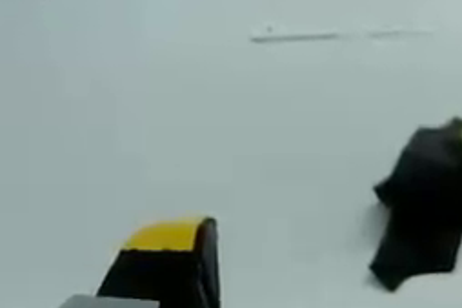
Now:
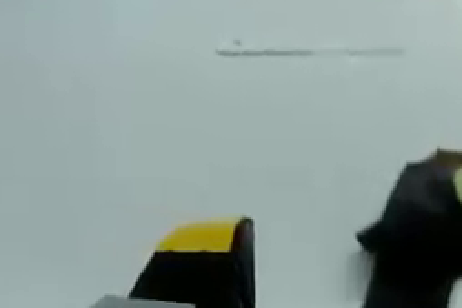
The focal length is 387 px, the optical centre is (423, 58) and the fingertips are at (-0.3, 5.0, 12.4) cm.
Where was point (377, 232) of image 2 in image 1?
[392, 185]
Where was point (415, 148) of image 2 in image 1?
[432, 117]
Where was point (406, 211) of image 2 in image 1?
[419, 166]
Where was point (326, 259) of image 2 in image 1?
[342, 212]
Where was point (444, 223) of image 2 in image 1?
[455, 178]
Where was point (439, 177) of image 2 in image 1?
[451, 137]
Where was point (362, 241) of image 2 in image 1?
[379, 193]
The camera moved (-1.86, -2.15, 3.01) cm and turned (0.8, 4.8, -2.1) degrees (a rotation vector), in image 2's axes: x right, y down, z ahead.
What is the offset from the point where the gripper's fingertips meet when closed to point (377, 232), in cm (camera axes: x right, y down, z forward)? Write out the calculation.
Match in image 1: (392, 185)
Lens distortion: too large to triangulate
Estimated depth ≈ 23.6 cm
Right of the camera ≈ -3.0 cm
Down from the camera ≈ 11.5 cm
Offset = (right, down, depth) - fingertips = (-3.0, 11.5, 23.6) - (-0.3, 5.0, 12.4) = (-2.7, 6.5, 11.2) cm
Would closing now pinch that exact spot? no
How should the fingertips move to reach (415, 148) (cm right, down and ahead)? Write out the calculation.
Match in image 1: (432, 117)
Lens distortion: small
Without the rotation = (432, 117) rotated by (-0.8, -4.8, 2.1) degrees = (397, 122)
Disparity in y = 122 - 148 = -26 px
Pixels from centre = 122 - 58 = 64 px
Depth = (focal length * move down - pixels from centre * move ahead) / disparity = (387 * (-2.15) - 64 * 3.01) / (-26) = (-832.05 - 192.64) / (-26) = -1024.69 / (-26) = 39.4 cm
Right of the camera ≈ -0.8 cm
Down from the camera ≈ 9.3 cm
Offset = (right, down, depth) - fingertips = (-0.8, 9.3, 39.4) - (-0.3, 5.0, 12.4) = (-0.5, 4.3, 27.0) cm
Would closing now pinch that exact spot? no
